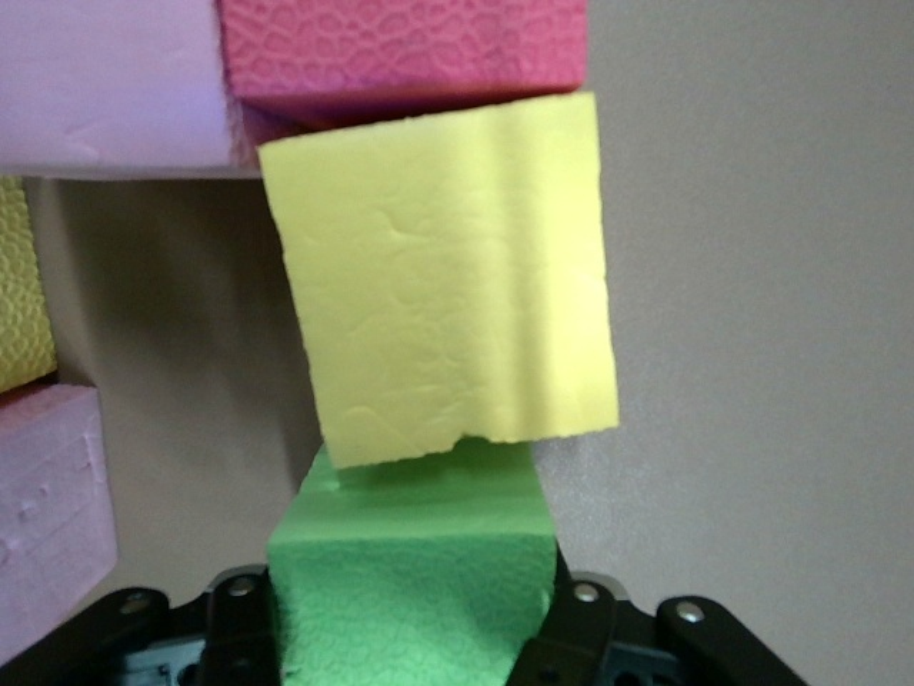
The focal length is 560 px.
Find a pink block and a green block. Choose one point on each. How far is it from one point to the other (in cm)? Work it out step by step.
Pink block: at (322, 63), depth ≈ 9.1 cm
Green block: at (414, 565), depth ≈ 11.4 cm
Difference across the image ≈ 9.3 cm
Depth difference = 11.4 - 9.1 = 2.3 cm
Straight-line distance = √(difference across the image² + depth difference²) = √(9.3² + 2.3²) = 9.6 cm
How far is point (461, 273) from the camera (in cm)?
10.0
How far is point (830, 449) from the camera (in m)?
0.172
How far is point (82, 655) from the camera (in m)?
0.092
